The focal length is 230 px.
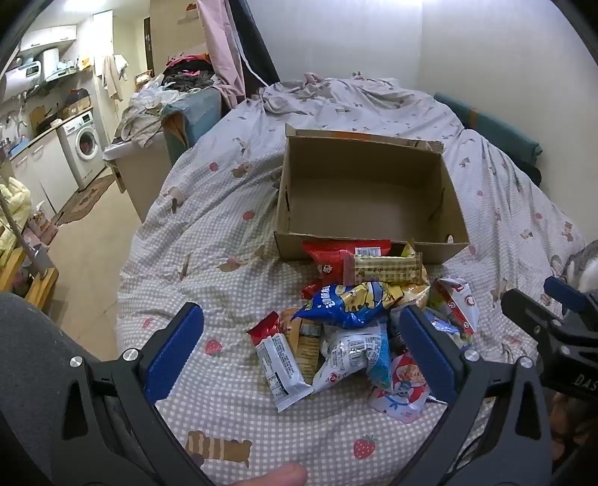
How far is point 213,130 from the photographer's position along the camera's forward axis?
1.913 feet

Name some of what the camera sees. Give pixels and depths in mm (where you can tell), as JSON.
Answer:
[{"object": "clothes-heaped sofa", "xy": [168, 108], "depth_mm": 401}, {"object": "washing machine", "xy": [86, 146]}, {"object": "red packet", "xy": [336, 254], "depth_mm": 268}, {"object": "beige wafer bar", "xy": [389, 267], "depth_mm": 245}]

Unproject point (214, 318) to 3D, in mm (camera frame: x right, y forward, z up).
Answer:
(-111, 271, -102)

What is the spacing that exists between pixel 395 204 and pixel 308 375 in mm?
335

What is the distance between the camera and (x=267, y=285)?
0.302m

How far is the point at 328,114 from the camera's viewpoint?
3.093 feet

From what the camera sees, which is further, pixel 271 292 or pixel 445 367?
pixel 271 292

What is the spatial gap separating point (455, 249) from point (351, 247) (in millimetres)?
168

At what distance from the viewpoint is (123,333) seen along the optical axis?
21.6cm

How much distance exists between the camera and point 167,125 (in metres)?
0.430

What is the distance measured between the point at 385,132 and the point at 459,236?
2.038 feet

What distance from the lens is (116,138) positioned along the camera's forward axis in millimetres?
635

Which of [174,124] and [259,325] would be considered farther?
[174,124]

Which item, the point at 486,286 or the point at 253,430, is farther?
the point at 486,286

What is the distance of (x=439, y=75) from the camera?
1165 mm

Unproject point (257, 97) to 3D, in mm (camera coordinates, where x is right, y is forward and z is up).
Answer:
(-234, 1080, 784)

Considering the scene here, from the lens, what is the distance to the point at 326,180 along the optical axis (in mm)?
435

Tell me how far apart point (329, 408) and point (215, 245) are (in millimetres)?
290
